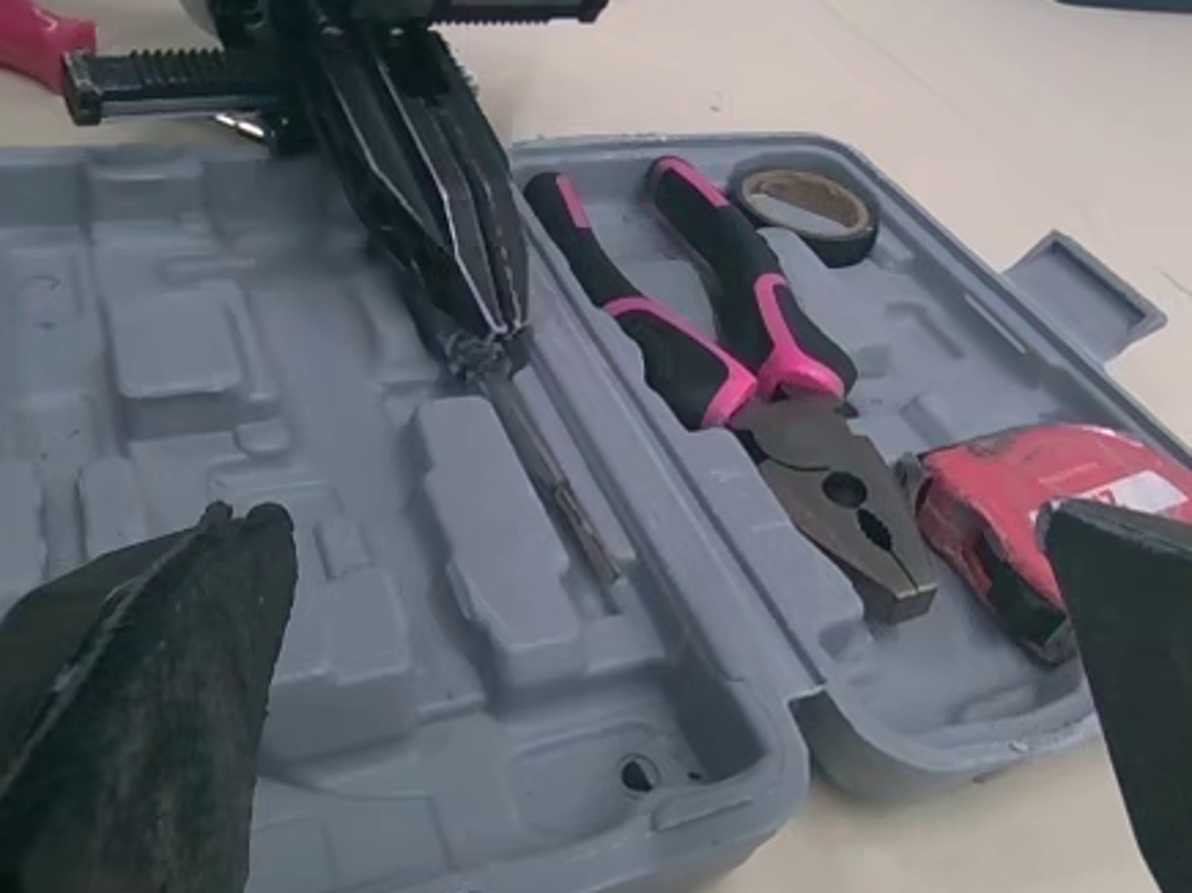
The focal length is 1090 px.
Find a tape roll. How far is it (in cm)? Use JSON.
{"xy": [809, 204], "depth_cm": 30.9}
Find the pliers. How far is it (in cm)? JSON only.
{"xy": [774, 387], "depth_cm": 23.4}
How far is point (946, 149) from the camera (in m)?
0.391
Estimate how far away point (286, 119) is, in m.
0.246
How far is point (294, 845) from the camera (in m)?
0.144
